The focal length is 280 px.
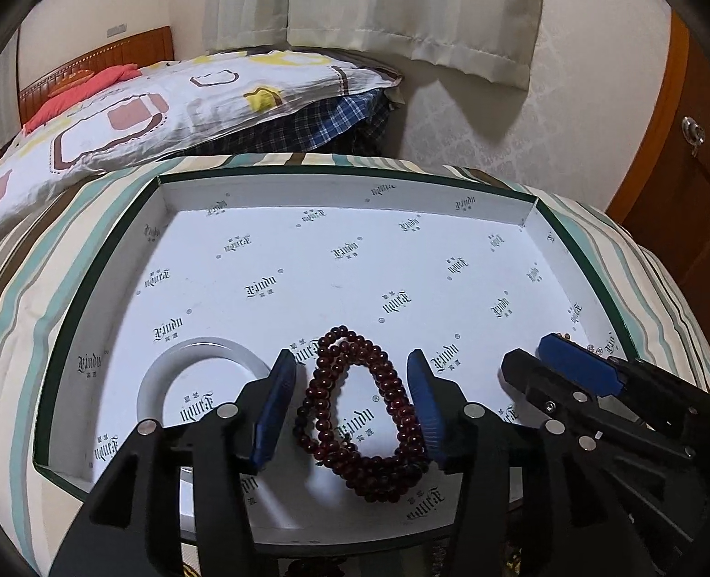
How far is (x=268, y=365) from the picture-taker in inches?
4.99

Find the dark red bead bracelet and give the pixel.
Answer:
[361,418]

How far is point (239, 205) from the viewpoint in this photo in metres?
0.198

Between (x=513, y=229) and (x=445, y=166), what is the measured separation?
0.527 ft

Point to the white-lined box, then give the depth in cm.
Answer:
(343, 193), 20.4 cm

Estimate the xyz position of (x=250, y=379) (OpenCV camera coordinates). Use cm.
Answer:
(-4.8, 4.2, 12.0)

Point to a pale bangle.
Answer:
(206,386)

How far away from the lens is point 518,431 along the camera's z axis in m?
0.068

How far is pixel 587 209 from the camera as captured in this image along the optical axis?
36.6 cm

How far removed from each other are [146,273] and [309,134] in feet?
1.974

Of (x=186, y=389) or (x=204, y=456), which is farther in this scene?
(x=186, y=389)

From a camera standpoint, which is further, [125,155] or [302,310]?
[125,155]

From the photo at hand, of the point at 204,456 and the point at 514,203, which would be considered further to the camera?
the point at 514,203

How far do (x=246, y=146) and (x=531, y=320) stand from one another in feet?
1.945

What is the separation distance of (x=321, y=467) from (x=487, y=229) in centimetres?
21.7

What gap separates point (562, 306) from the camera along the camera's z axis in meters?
0.177

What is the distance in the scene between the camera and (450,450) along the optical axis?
0.066 metres

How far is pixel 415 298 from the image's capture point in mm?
165

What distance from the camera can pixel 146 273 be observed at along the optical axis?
0.492ft

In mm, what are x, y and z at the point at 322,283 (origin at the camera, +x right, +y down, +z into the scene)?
(-19, -3, 163)
